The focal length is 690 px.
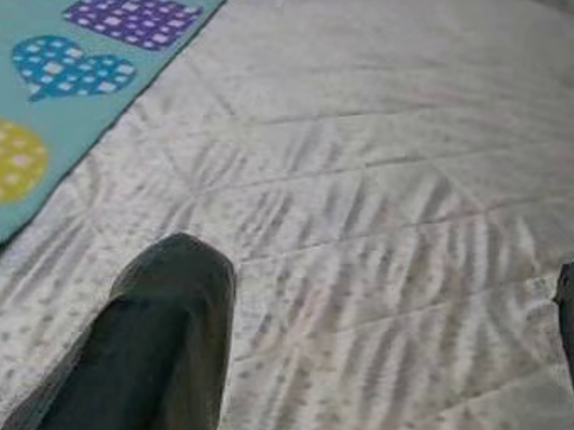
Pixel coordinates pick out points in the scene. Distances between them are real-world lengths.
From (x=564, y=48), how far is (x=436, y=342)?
768 millimetres

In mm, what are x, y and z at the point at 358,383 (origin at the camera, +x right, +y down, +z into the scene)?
(57, 135, 543)

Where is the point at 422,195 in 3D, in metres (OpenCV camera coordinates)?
(0.148, -0.021, 0.748)

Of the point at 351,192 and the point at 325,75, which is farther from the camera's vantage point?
the point at 325,75

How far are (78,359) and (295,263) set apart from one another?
562mm

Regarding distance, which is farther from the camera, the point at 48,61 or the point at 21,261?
the point at 48,61

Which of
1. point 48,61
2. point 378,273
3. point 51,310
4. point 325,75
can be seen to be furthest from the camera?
point 325,75

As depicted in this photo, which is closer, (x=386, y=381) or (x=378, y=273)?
(x=386, y=381)

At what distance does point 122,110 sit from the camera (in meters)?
0.74

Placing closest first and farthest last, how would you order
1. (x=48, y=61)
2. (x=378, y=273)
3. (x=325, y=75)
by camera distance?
(x=378, y=273) → (x=48, y=61) → (x=325, y=75)

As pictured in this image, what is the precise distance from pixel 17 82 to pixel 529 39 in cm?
80.9

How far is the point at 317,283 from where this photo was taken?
616 mm

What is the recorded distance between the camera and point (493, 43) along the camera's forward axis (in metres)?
1.10

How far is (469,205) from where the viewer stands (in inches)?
29.61

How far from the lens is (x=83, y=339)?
7.2 centimetres

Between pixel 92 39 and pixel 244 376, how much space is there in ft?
1.60

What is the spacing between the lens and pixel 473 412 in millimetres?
545

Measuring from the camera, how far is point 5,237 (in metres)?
0.58

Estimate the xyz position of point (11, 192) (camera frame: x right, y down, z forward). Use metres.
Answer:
(-0.238, -0.019, 0.620)

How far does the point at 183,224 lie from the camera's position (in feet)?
2.09

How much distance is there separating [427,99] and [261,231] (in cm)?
37.2

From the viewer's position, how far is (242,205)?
67.1 centimetres

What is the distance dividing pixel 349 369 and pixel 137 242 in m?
0.21
